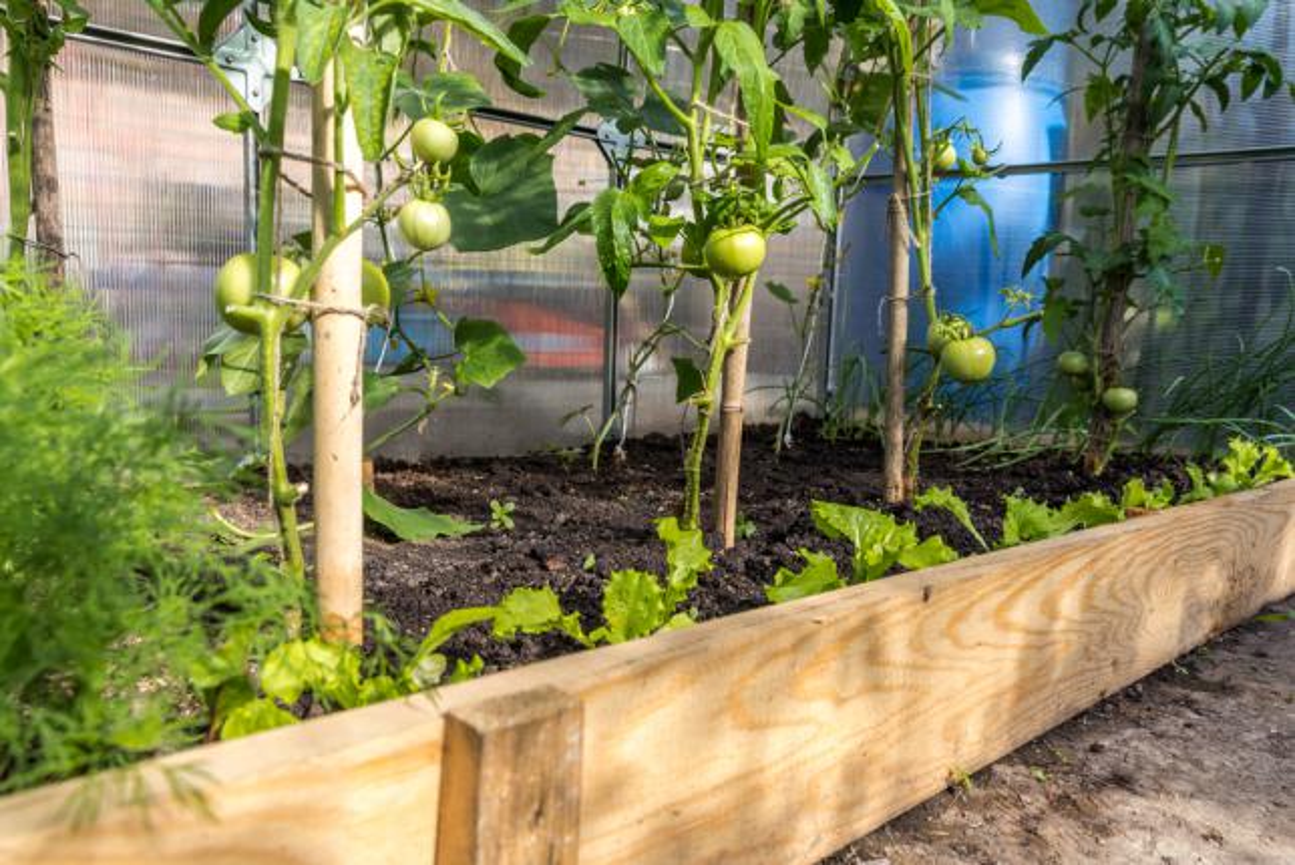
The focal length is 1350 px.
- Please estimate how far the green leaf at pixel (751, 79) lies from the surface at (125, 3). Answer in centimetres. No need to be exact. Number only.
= 96
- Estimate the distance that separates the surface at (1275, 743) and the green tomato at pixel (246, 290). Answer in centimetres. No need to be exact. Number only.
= 115
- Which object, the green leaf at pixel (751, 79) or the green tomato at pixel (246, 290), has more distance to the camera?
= green leaf
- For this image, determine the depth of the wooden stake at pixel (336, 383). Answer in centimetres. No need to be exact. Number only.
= 99
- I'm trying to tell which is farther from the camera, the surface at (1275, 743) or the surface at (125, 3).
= surface at (125, 3)
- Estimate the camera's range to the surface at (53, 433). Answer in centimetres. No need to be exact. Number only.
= 82
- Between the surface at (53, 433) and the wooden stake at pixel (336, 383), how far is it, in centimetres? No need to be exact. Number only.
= 22
